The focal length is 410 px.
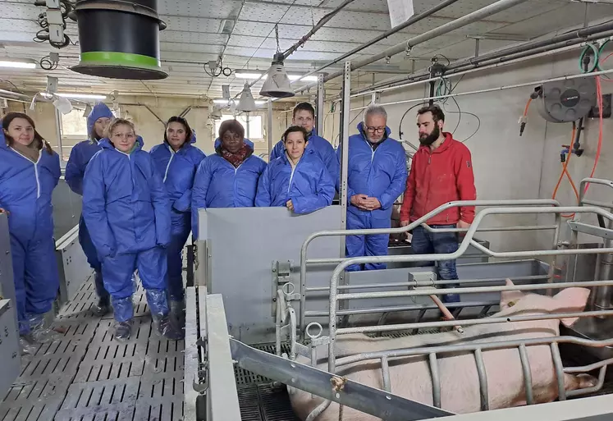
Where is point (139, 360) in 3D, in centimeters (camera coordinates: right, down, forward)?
(-107, 96, 260)

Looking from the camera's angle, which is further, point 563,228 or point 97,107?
point 563,228

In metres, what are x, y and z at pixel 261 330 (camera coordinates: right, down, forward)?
(-0.28, 0.74, 2.53)

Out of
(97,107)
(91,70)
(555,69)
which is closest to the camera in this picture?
(91,70)

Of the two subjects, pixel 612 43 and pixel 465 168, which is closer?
pixel 465 168

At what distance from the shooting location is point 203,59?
20.2 feet

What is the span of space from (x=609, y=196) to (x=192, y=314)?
370 cm

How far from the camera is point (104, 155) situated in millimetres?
2645

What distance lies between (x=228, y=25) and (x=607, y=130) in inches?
147

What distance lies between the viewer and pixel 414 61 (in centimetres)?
612

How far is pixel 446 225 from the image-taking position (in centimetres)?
276

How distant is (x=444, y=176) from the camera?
274 centimetres

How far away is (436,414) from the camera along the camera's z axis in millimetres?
1167

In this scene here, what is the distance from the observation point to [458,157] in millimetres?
2705

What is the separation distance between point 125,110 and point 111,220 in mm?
10083

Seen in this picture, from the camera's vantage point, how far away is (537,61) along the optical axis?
14.0ft

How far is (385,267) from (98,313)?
2.31 meters

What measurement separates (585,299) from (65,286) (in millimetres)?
3697

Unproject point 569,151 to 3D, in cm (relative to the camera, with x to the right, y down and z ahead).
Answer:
(245, -55, 379)

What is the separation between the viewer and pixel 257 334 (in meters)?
2.53

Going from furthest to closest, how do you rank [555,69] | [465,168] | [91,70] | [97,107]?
[555,69] > [97,107] > [465,168] > [91,70]

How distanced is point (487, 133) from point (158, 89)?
8.13 m
